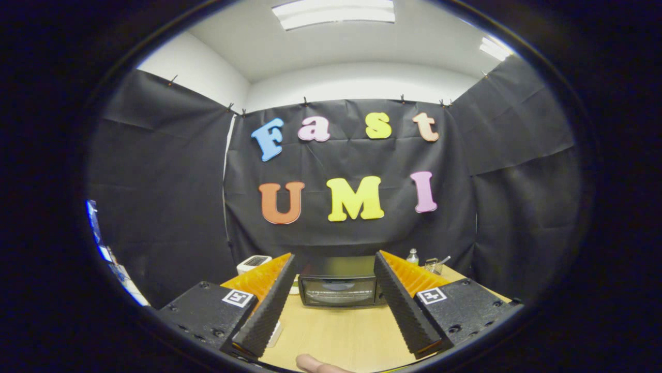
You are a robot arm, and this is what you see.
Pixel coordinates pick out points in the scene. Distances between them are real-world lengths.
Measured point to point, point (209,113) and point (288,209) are 124.5 centimeters apart.
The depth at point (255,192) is 121.5 centimeters.
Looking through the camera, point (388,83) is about 141.4 centimeters away.
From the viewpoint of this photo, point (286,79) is 161.2 centimeters away.
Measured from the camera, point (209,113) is 103.5 centimeters away.
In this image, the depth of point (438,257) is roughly 98.3 centimeters.
